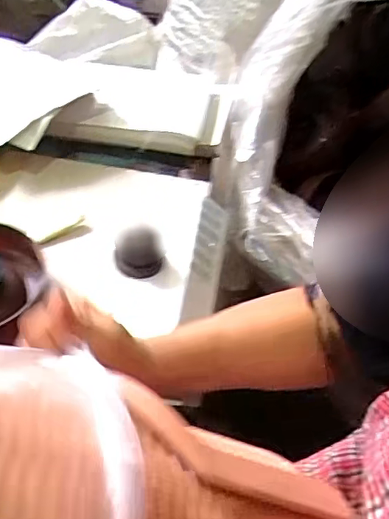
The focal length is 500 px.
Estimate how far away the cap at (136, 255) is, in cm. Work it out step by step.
Edges: (139, 225), (139, 279)
Physical size ~ 6.1 cm
Size in the image = 279 - 225 = 54 px
Depth = focal length * physical size / size in the image = 500 * 6.1 / 54 = 56.5 cm
